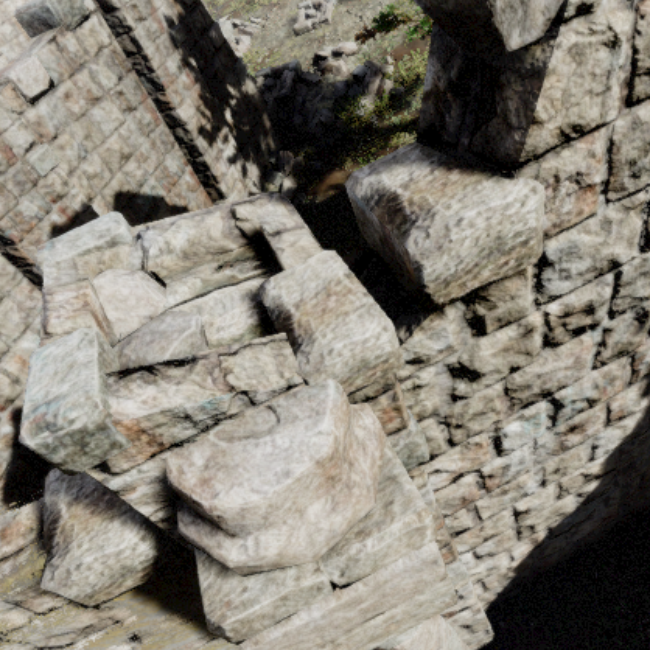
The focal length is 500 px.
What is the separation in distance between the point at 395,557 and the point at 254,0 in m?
23.1

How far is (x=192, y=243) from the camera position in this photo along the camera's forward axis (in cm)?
269

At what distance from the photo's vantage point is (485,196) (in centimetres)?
216

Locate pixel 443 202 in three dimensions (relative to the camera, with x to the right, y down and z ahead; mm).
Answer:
(528, -539, 2210)

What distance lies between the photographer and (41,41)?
719 centimetres

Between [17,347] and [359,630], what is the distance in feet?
19.2

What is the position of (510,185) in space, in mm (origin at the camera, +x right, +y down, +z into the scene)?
(806, -601, 2163)

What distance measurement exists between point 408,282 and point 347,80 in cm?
1321

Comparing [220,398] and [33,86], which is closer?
[220,398]

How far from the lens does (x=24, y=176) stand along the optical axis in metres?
6.18

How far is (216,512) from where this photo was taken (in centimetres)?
181

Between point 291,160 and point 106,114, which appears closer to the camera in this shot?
point 106,114

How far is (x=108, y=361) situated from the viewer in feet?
6.58

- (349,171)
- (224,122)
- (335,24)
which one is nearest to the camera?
(224,122)

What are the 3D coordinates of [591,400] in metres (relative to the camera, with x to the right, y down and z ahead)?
(2.00, 0.57, 3.73)

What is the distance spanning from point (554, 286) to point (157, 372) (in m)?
2.11

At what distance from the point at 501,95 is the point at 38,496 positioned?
23.6 ft

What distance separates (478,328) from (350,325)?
100cm

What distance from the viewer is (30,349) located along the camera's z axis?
21.6 feet

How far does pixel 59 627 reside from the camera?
3053mm

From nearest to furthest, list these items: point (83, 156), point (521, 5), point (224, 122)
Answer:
point (521, 5), point (83, 156), point (224, 122)

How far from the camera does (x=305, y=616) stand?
2.18 meters
